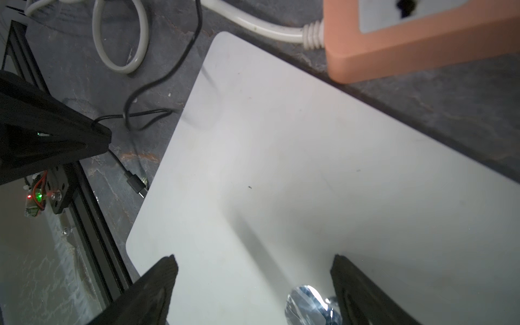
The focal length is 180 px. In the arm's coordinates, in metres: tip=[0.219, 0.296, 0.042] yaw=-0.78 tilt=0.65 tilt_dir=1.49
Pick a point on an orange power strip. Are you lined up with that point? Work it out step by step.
Orange power strip: at (394, 53)
Spot straight below the gripper: (270, 249)
Offset right in the picture ~ 0.061 m
Offset up in the picture ~ 0.095 m
Picture right, in the arm's axes = (cos(yaw), sin(yaw)) = (cos(-0.78), sin(-0.78)) = (0.711, -0.703)
Picture up, in the arm's axes = (-sin(yaw), cos(yaw)) = (0.703, 0.711)
Move = offset right * picture right + offset up * picture up = 0.061 * (0.711, -0.703) + 0.095 * (0.703, 0.711) = (0.110, 0.025) m
Goal = tip + move = (0.219, 0.296) + (0.110, 0.025) = (0.329, 0.321) m
Length of the move = sqrt(0.110**2 + 0.025**2) = 0.113 m
Lined up (within 0.02 m)? 0.113 >= 0.02, so no
